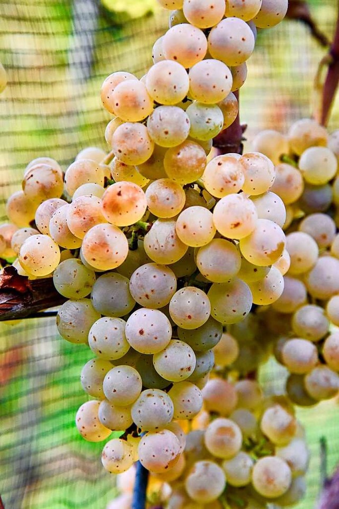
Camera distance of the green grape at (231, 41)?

10in.

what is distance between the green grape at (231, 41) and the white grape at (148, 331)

4in.

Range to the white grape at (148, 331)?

10in.

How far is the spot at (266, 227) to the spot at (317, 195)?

4in.

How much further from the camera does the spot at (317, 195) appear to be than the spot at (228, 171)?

4in.

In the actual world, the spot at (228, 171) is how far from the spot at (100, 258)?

2in.

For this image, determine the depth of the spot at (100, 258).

10in.

